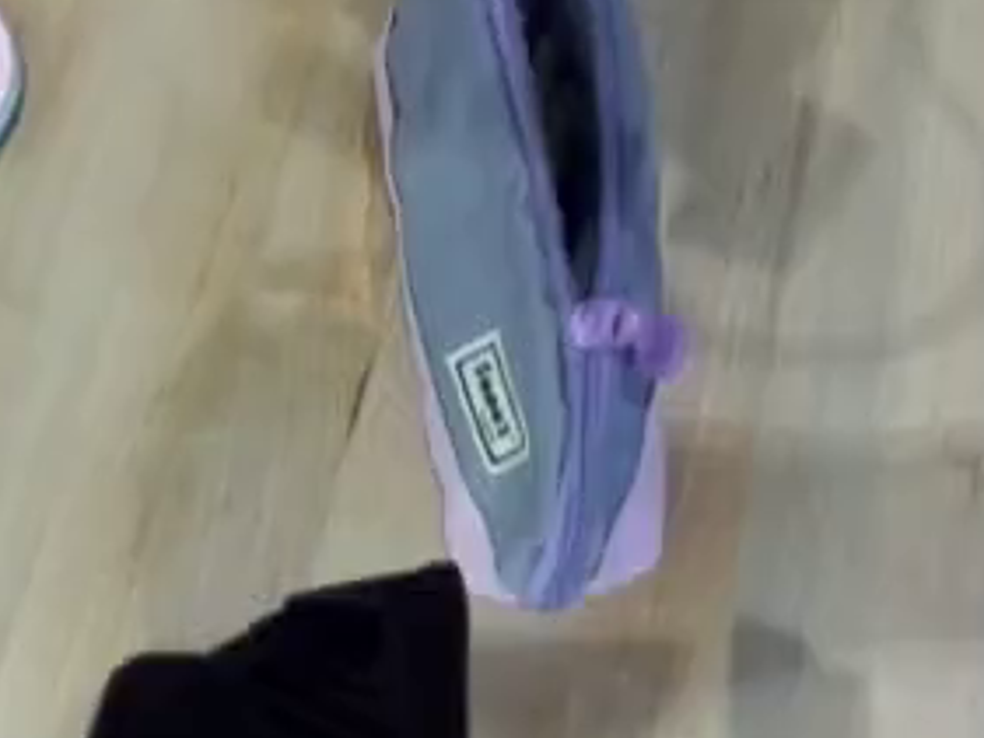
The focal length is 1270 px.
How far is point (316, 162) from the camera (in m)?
0.459
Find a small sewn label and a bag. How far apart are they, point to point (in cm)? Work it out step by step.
Small sewn label: pixel (477, 362), depth ≈ 37.7 cm
Bag: pixel (516, 99), depth ≈ 35.6 cm
Gap across the image ≈ 7.2 cm
Depth gap = 37.7 − 35.6 = 2.1 cm
Total distance = √(gap across the image² + depth gap²) = √(7.2² + 2.1²) = 7.5 cm
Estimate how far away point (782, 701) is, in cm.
41.7
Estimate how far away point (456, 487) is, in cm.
41.3
